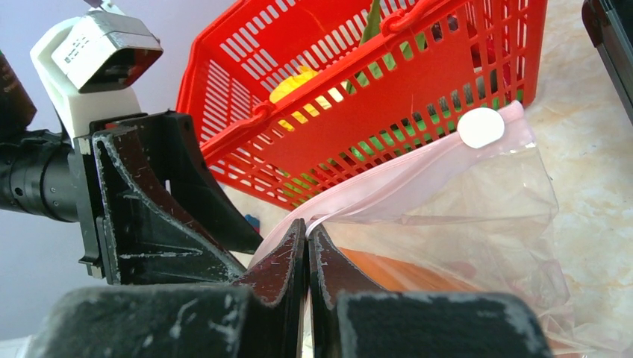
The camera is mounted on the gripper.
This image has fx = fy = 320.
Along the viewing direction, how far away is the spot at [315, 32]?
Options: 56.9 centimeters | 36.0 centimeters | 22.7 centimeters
56.9 centimeters
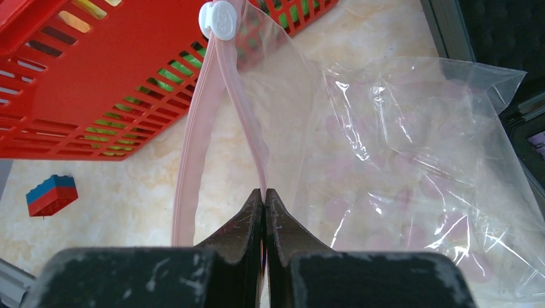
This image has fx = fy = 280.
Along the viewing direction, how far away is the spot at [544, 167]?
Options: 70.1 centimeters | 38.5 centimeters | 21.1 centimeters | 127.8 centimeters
21.1 centimeters
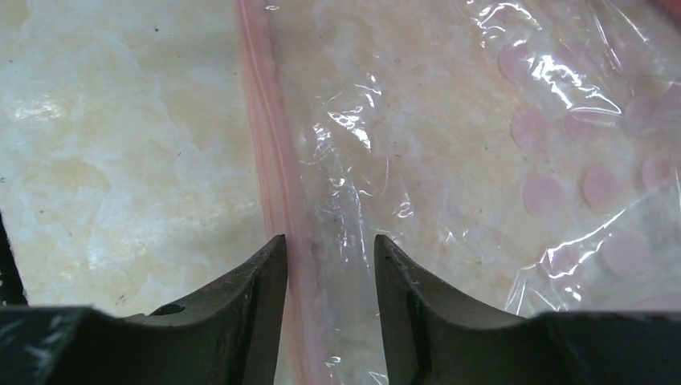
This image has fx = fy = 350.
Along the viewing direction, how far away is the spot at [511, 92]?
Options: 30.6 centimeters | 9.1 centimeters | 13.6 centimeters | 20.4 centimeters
20.4 centimeters
